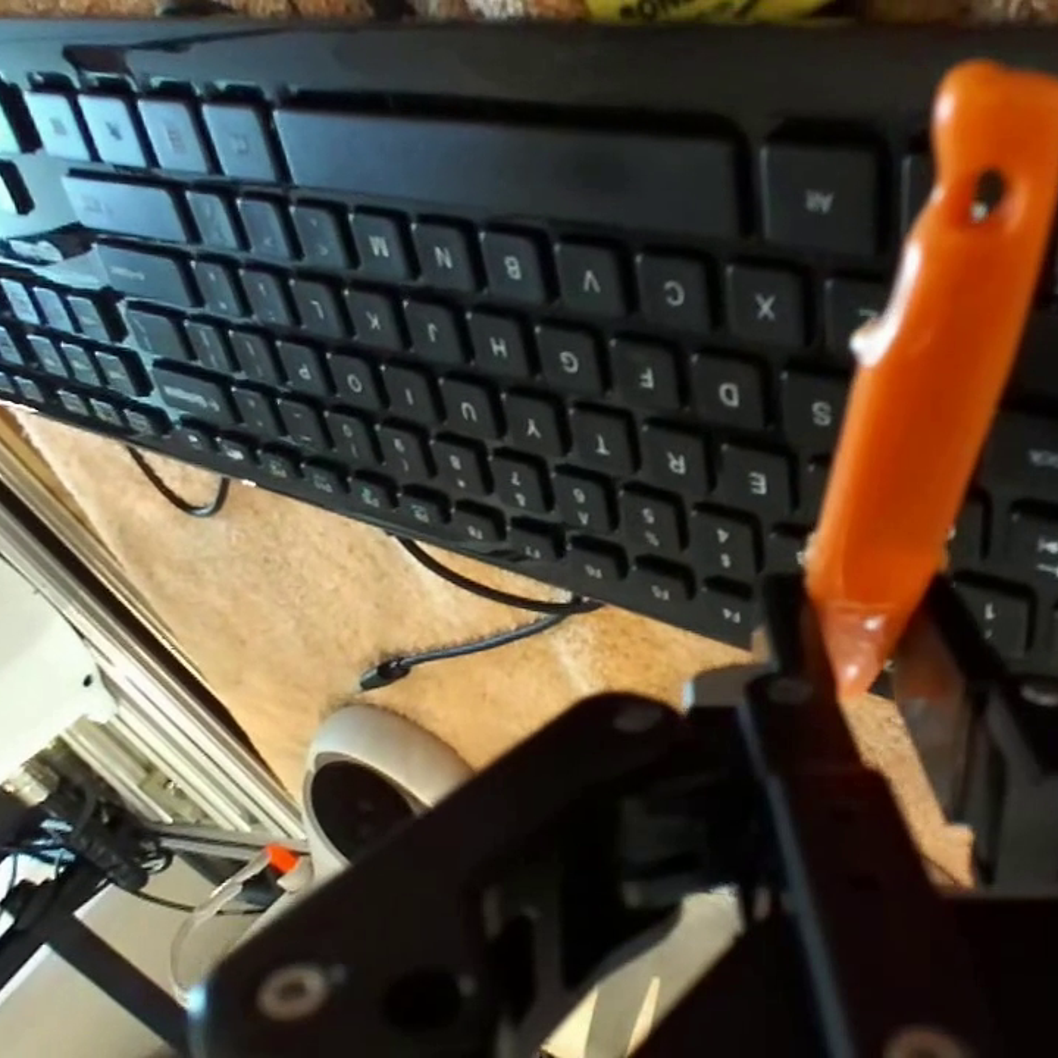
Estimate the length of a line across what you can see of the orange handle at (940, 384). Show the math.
Real size ≈ 1.8 cm
Edge pixels: (854, 355), (997, 404)
Size in the image = √((997 - 854)² + (404 - 355)²) = 151 px
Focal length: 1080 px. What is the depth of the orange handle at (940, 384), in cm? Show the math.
Distance = focal length · real size / size in the image = 1080 · 1.8 / 151 = 12.9 cm
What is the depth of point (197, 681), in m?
0.64
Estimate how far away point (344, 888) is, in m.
0.09
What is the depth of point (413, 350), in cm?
25.1
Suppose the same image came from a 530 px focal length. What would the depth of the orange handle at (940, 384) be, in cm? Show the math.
Distance = focal length · real size / size in the image = 530 · 1.8 / 151 = 6.3 cm
